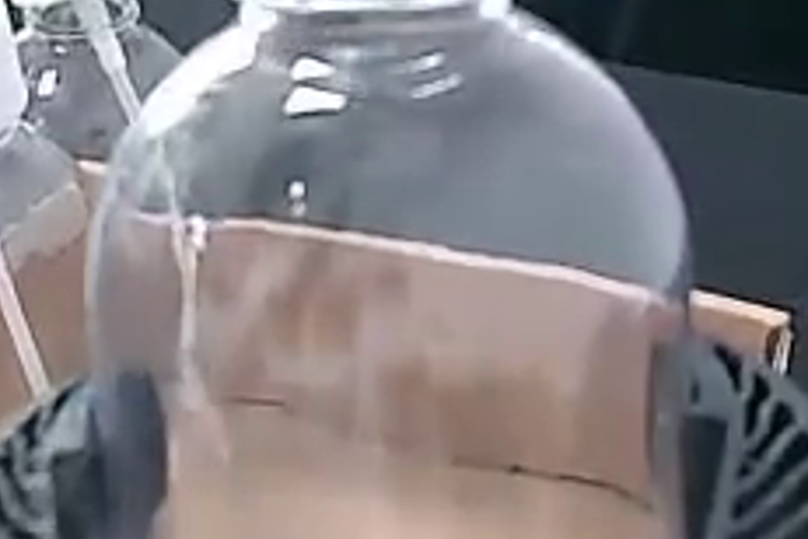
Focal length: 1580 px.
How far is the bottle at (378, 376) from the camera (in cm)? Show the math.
Real span ≈ 4.2 cm
Opposite edges: (98, 373), (675, 380)
Span in the image = √((675 - 98)² + (380 - 373)²) = 577 px
Distance from the camera = focal length · real span / span in the image = 1580 · 4.2 / 577 = 11.5 cm
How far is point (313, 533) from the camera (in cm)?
11.2
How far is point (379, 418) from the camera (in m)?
0.110
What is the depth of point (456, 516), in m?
0.112
